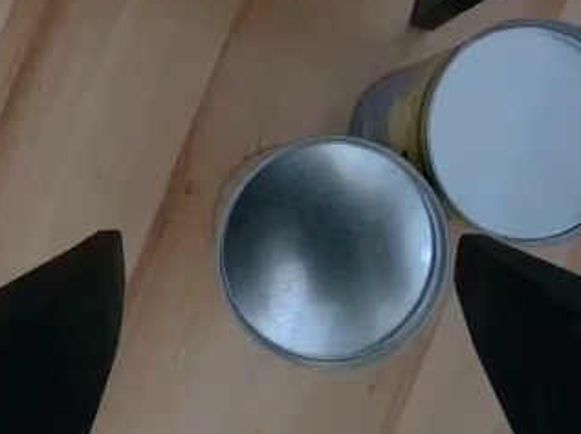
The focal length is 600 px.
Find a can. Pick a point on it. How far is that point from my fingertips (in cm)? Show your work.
Where the fingertips would meet: at (302, 266), depth ≈ 11.0 cm
Can: at (330, 248), depth ≈ 17.5 cm
Ahead = object depth − fingertip depth = 17.5 − 11.0 = 6.5 cm
Right of the fingertips ≈ 1.4 cm
Down from the fingertips ≈ 0.6 cm
Total distance = √(ahead² + right² + down²) = √(6.5² + 1.4² + 0.6²) = 6.7 cm
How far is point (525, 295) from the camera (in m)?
0.086
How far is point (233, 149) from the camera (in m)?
0.266
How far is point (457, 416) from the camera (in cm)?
27.2
